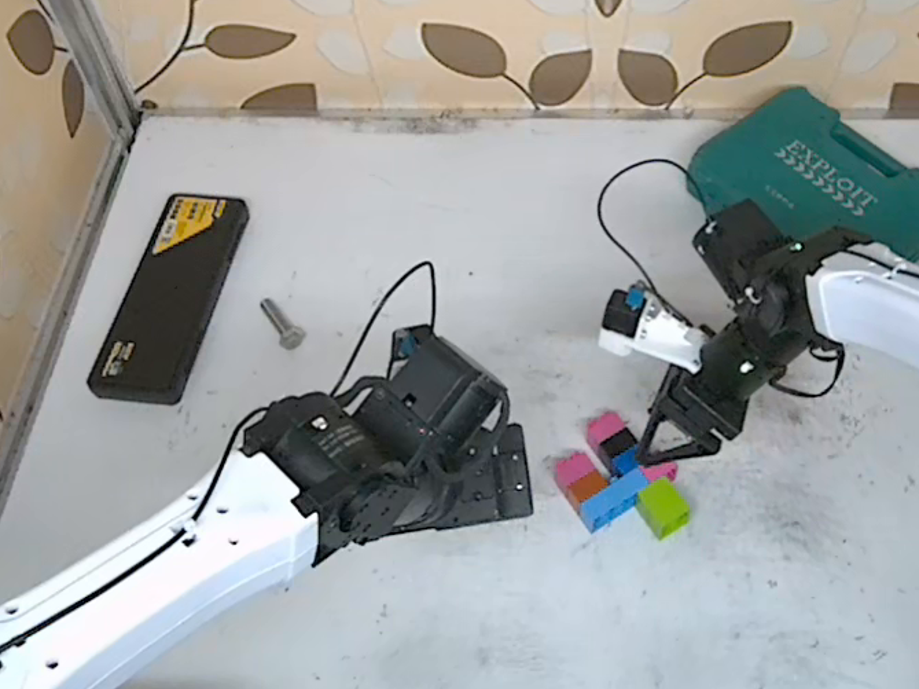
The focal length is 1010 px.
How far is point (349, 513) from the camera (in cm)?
55.0
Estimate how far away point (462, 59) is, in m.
1.202
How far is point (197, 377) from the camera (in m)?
1.010
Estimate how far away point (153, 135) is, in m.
1.214
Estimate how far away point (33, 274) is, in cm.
108.9
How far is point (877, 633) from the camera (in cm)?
85.1
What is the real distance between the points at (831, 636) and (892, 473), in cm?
16.7
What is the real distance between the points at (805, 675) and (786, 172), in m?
0.513
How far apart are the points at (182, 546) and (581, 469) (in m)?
0.483
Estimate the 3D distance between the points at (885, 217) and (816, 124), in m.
0.142
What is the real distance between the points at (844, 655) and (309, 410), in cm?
53.4
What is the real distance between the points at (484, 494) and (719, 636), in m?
0.282
